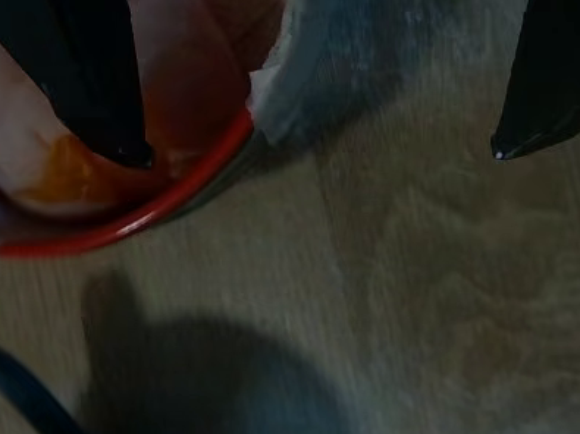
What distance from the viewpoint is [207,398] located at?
0.630 feet

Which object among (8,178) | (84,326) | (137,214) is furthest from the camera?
(84,326)

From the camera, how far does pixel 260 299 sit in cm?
18.6

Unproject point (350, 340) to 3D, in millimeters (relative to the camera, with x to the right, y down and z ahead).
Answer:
(18, 37, 176)

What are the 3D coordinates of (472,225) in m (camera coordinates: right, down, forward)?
(0.052, 0.002, 0.172)

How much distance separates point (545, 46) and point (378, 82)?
90mm

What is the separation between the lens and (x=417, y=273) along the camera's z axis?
6.96 inches

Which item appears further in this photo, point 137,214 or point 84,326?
point 84,326

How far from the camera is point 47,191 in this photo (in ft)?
0.453

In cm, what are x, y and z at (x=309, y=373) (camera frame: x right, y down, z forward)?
(0.6, 4.7, 18.1)

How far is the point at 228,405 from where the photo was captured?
19.1cm

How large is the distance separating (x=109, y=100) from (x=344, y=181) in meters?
0.102

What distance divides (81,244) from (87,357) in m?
0.112

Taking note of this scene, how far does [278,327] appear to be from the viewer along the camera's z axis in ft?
0.607

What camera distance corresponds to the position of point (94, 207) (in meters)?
0.138

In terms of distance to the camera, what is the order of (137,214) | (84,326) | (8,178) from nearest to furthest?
(137,214) → (8,178) → (84,326)

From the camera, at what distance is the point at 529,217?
0.169m

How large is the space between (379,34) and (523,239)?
0.072m

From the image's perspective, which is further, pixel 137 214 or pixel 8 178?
pixel 8 178

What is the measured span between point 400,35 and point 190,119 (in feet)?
0.231

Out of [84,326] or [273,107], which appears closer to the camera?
[273,107]

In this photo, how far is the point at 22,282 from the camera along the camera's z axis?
0.207m
